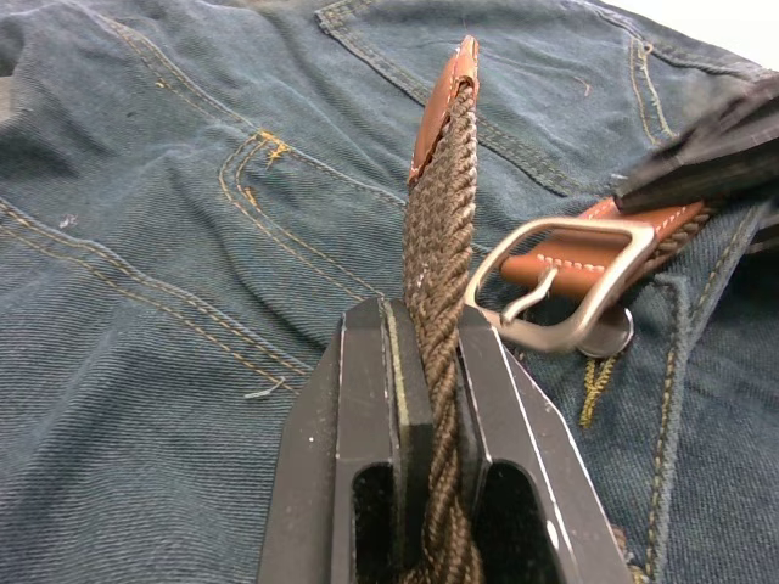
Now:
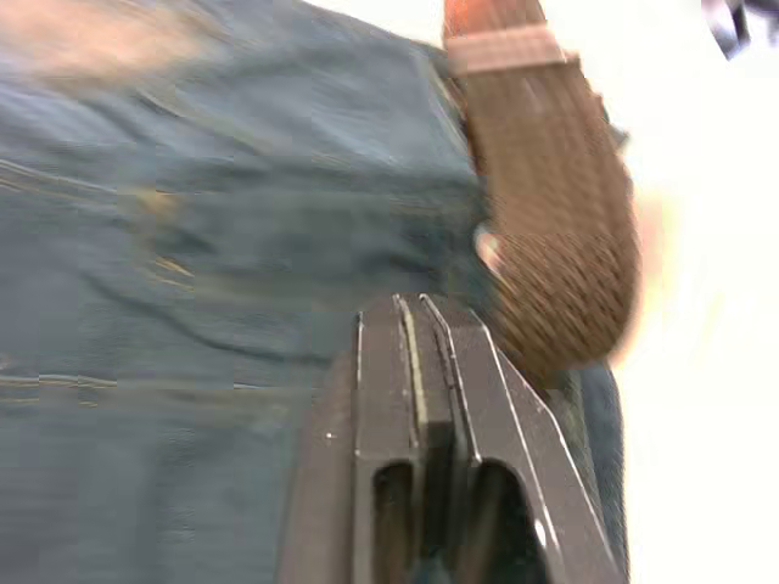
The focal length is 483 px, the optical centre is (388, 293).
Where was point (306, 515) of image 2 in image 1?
on the gripper
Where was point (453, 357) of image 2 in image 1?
moved
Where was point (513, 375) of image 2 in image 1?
on the gripper
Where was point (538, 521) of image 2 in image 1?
on the gripper
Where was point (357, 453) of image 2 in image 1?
on the gripper
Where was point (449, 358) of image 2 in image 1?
moved
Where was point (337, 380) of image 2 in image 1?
on the gripper
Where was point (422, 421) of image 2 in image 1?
on the gripper
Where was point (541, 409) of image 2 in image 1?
on the gripper
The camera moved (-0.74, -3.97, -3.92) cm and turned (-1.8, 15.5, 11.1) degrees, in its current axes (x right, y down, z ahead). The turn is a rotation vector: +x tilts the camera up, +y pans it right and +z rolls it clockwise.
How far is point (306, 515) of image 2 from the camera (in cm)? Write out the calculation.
Same point in image 1: it moves with the camera, so can't triangulate
Estimated depth ≈ 5.0 cm
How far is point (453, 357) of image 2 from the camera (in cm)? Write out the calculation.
Same point in image 1: it moved, so can't triangulate
Estimated depth ≈ 6.6 cm
